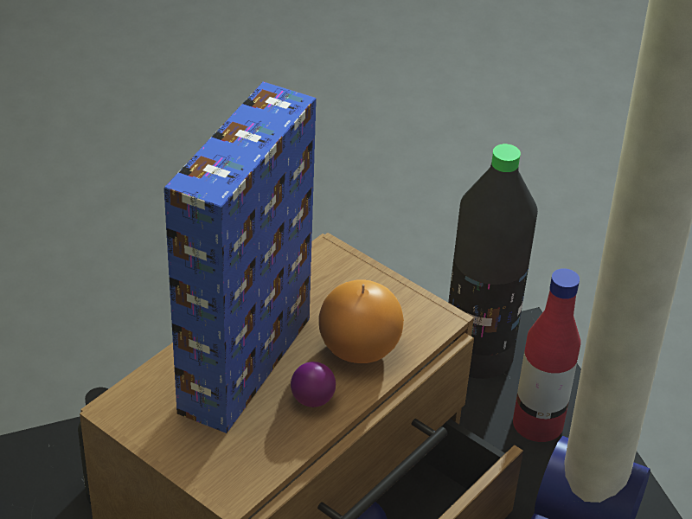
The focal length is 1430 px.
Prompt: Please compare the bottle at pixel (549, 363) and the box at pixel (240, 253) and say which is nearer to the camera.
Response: the box

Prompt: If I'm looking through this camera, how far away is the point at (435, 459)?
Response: about 5.3 ft

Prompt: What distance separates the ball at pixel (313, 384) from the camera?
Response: about 4.4 ft

